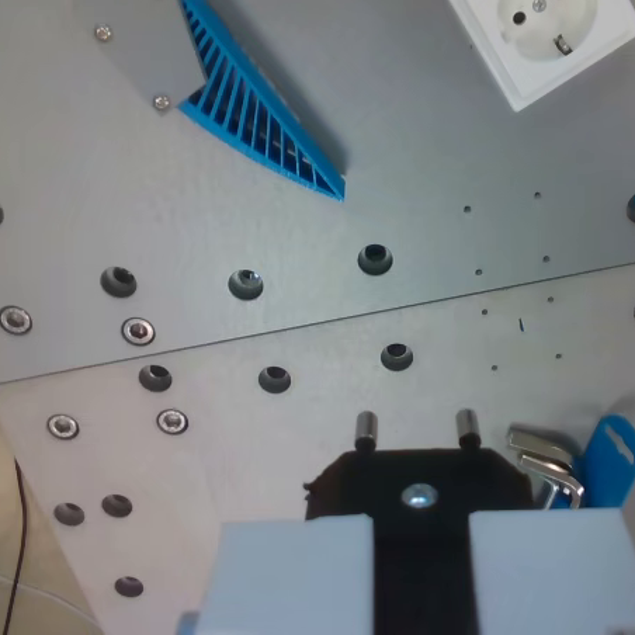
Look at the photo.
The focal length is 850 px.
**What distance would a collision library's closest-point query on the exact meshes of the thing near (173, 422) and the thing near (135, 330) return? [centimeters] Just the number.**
4.4

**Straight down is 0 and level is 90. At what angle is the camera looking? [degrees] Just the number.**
28

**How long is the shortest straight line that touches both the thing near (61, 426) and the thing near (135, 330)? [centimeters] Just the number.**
6.5

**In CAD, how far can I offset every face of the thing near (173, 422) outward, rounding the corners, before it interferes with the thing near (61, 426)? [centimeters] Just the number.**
4.6

